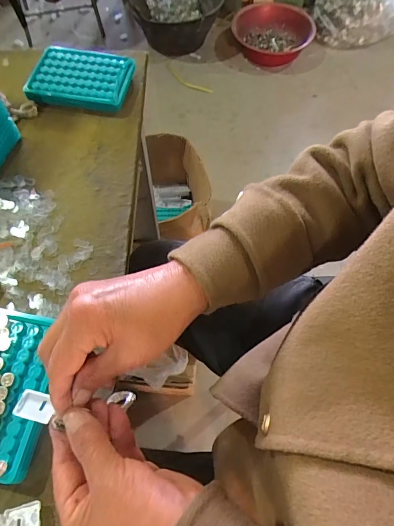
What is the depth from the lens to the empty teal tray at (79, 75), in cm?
50.0
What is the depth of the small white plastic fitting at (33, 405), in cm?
26.9
